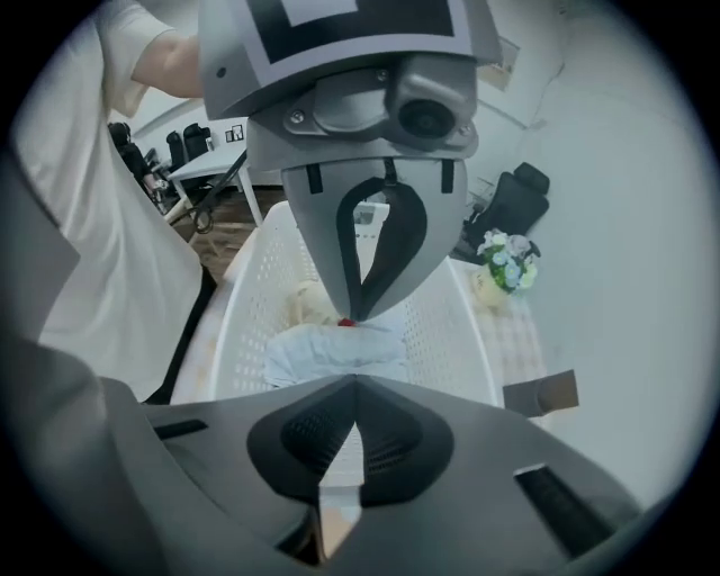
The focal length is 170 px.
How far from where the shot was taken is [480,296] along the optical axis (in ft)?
1.43

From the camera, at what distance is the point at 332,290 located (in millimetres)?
130

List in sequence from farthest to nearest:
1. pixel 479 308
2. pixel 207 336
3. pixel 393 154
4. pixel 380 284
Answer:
pixel 479 308 → pixel 207 336 → pixel 380 284 → pixel 393 154

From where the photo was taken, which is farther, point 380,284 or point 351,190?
point 380,284

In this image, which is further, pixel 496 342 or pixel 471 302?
pixel 471 302

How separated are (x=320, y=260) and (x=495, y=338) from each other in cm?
47.9

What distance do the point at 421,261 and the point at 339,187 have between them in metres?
0.08

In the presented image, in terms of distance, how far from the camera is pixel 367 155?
9.2cm

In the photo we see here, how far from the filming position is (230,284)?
15.49 inches

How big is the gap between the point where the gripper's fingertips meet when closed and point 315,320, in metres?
0.26

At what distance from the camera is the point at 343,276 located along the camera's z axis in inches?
4.84

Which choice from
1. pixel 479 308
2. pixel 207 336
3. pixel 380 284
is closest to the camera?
pixel 380 284

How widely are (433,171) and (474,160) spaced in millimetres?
2179

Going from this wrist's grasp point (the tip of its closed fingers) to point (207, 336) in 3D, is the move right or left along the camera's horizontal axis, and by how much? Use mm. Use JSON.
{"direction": "left", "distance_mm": 342}

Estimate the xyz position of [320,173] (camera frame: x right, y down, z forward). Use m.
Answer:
(-0.025, -0.072, 0.096)

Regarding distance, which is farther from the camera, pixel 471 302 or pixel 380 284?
pixel 471 302

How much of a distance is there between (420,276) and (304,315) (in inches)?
11.47

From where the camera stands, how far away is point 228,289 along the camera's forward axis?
0.38 m

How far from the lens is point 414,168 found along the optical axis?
95 millimetres

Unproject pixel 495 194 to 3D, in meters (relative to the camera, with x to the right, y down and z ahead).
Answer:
(1.242, -0.838, 1.174)

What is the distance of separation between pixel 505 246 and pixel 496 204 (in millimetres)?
1330

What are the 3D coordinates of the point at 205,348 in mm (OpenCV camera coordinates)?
(-345, 139, 293)

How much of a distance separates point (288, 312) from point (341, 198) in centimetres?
30.7

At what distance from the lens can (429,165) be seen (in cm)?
9.4

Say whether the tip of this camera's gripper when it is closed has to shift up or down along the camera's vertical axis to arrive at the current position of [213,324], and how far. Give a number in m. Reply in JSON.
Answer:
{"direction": "down", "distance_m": 0.038}

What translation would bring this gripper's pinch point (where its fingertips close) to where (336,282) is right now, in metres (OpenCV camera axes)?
(-0.009, -0.056, 0.020)

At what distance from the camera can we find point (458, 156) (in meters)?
0.09
